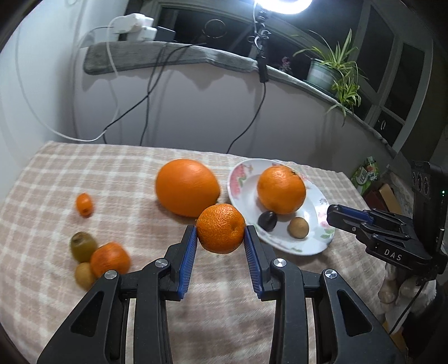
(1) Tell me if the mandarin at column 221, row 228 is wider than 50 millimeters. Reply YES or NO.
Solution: NO.
